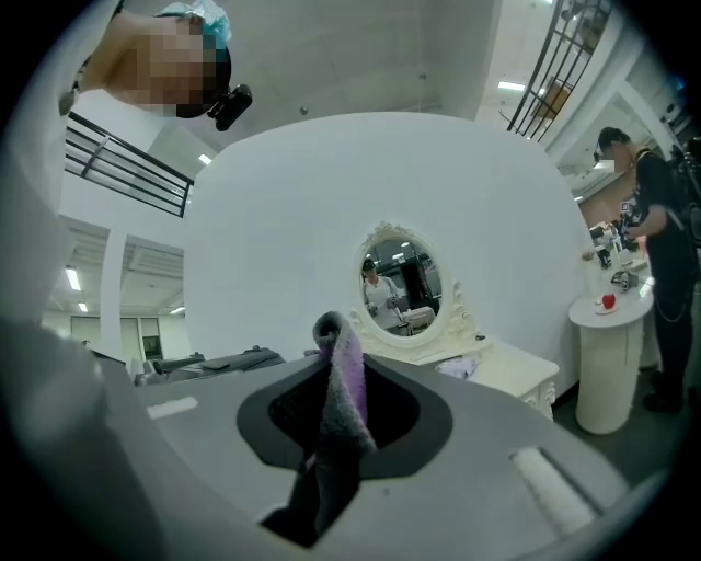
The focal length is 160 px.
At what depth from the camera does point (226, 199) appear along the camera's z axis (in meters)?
1.445

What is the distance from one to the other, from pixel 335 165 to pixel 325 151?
21.5cm

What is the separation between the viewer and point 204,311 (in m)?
1.337

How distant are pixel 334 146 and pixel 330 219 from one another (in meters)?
0.699

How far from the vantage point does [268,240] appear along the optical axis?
46.43 inches

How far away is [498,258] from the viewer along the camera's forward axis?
0.765 metres

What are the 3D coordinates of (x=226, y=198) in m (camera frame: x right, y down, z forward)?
(-1.342, -0.836, 1.447)

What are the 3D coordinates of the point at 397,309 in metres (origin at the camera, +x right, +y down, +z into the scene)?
(0.269, 0.193, 0.932)

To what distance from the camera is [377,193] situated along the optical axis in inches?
39.07

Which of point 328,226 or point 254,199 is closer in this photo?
point 328,226

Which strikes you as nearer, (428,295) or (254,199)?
(428,295)

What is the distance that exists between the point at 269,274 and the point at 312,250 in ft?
1.263

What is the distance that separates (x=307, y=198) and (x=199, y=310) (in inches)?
62.06

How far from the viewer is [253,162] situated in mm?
1413

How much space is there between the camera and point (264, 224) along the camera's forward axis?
1216 millimetres

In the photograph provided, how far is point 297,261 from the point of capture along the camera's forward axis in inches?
42.51

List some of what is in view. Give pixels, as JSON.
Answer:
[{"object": "purple cloth", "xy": [342, 400]}]

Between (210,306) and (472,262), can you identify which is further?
(210,306)
